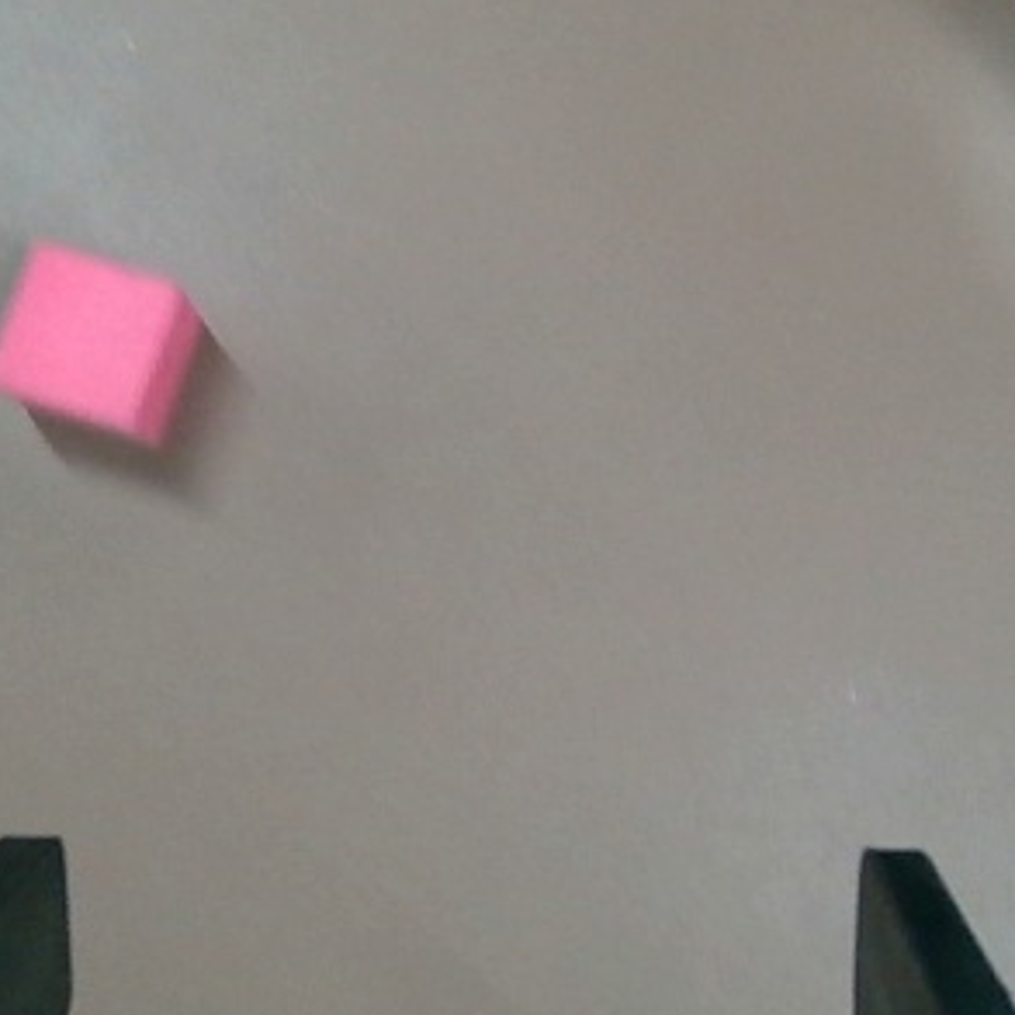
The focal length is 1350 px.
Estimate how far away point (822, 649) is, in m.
0.59
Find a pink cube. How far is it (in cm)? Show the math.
Pixel: (95, 348)
Opposite edges: (6, 313), (184, 372)
Size in the image = √((184 − 6)² + (372 − 313)²) = 188 px
True size ≈ 7.0 cm
Depth = focal length × true size / size in the image = 1350 × 7.0 / 188 = 50.3 cm
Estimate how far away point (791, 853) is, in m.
0.57
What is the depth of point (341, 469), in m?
0.58
